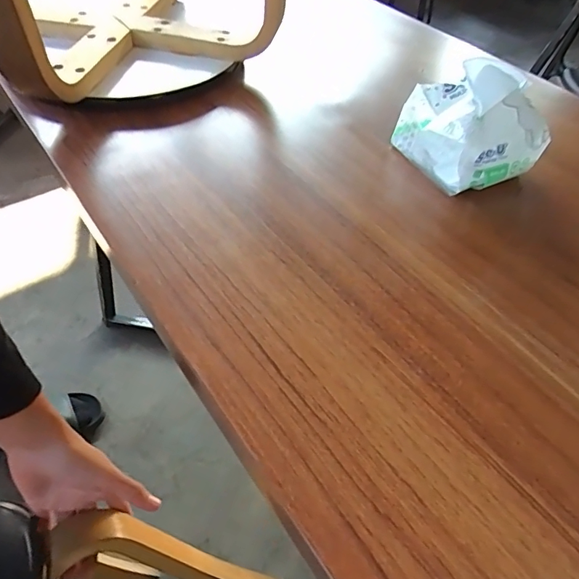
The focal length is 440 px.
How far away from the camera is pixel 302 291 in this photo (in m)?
0.32

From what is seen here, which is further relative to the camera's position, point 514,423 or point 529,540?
point 514,423

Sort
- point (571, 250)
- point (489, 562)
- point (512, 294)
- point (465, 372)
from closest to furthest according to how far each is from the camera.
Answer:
point (489, 562)
point (465, 372)
point (512, 294)
point (571, 250)

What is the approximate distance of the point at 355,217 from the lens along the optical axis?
14.78 inches

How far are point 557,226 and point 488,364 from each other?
177 mm

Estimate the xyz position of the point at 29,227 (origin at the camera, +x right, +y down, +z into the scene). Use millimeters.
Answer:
(-938, -223, 1569)

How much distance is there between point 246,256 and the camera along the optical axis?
33.8cm

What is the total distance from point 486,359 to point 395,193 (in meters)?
0.18

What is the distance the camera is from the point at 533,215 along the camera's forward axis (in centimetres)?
39.5

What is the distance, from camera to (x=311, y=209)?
14.95 inches

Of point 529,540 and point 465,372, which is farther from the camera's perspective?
point 465,372

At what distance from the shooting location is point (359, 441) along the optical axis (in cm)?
25.0

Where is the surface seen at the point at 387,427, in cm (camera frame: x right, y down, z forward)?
(5.8, 8.1, 25.7)

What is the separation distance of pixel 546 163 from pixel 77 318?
1.18 metres

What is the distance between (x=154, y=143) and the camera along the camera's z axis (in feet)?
1.43

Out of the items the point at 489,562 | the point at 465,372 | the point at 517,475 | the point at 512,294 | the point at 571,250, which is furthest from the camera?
the point at 571,250

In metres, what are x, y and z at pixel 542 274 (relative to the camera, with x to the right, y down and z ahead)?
(0.202, -0.012, 0.348)

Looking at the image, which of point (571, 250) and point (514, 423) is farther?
point (571, 250)

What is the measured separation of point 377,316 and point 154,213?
201mm

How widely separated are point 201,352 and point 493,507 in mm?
188

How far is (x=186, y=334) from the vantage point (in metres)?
0.29

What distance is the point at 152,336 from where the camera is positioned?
1.16 metres

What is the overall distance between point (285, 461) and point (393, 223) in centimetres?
22.2
